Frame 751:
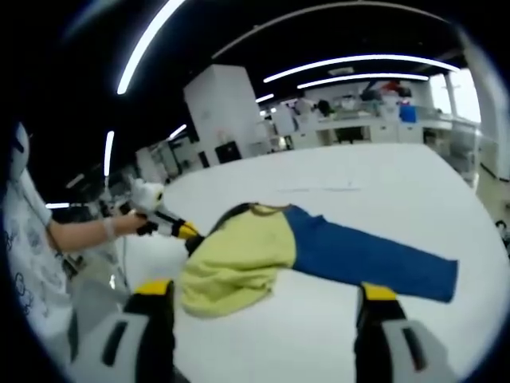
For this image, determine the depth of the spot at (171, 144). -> 5.12 m.
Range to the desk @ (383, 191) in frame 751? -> 0.39 m.
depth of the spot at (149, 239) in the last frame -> 0.59 m.
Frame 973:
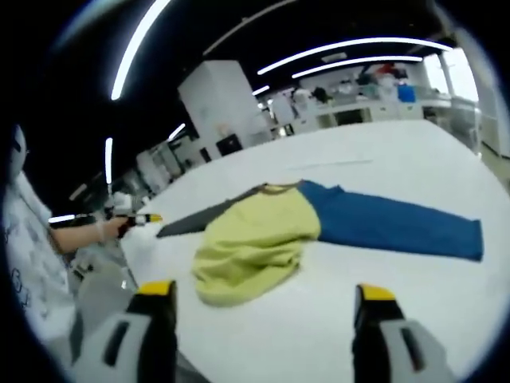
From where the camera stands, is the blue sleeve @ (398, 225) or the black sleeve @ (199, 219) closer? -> The blue sleeve.
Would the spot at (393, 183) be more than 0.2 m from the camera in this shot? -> Yes.
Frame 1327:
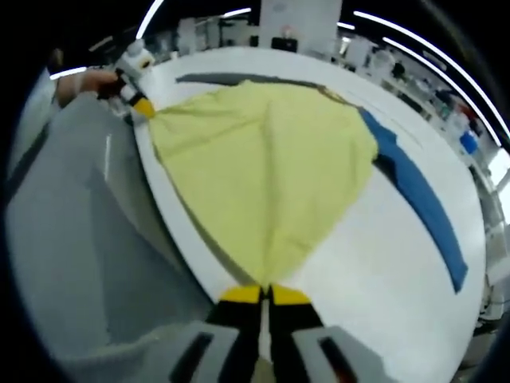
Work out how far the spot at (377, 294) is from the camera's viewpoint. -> 0.11 m.
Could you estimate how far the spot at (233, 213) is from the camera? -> 0.15 m.
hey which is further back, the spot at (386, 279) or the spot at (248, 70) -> The spot at (248, 70).
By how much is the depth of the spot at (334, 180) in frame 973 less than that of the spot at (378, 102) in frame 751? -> 3.50 m.
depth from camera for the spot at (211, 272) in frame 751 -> 0.27 m.
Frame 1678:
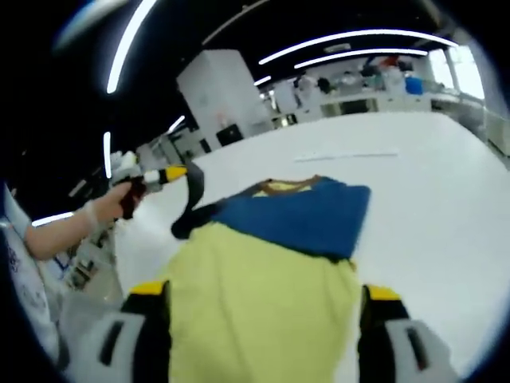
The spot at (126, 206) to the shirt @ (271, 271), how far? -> 0.33 m.
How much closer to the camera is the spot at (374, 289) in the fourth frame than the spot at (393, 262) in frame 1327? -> 0.05 m.
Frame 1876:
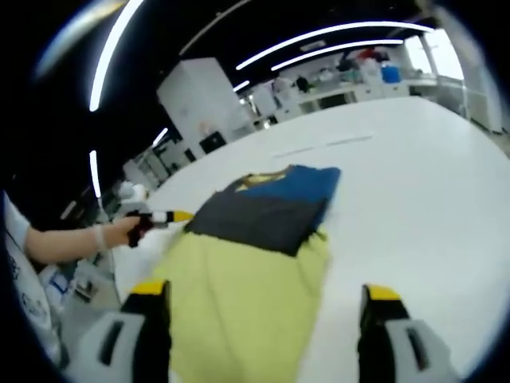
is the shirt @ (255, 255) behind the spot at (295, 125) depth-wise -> No.
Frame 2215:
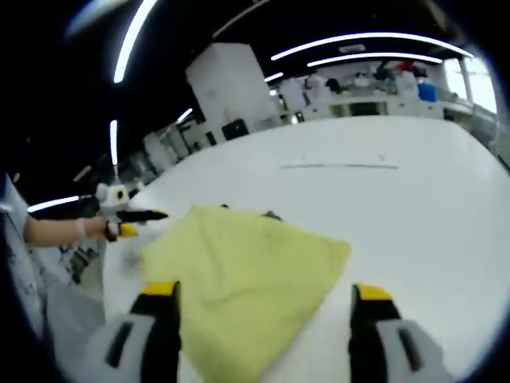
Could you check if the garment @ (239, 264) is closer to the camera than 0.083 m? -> No.
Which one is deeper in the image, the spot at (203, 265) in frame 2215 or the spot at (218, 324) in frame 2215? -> The spot at (203, 265) in frame 2215.
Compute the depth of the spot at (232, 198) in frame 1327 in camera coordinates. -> 0.16 m.
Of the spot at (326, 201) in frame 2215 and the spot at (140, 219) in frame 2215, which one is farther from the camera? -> The spot at (140, 219) in frame 2215.
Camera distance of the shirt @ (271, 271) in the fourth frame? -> 0.20 m.
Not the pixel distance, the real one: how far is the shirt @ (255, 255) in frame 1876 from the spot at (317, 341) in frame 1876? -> 0.13 m.
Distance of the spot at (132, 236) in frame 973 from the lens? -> 0.74 m.
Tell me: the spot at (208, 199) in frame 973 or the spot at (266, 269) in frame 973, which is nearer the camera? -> The spot at (266, 269) in frame 973.
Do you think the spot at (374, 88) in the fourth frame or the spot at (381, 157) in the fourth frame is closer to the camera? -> The spot at (381, 157) in the fourth frame.
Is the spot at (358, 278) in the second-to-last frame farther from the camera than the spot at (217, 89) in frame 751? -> No.
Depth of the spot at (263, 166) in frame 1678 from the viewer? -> 0.55 m.
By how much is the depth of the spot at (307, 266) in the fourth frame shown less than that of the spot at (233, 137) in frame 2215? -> 2.39 m.
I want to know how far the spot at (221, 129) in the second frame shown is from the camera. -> 2.77 m.
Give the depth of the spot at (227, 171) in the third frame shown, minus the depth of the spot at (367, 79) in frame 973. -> -3.48 m.
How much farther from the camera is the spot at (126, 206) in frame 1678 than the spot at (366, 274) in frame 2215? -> 0.14 m.
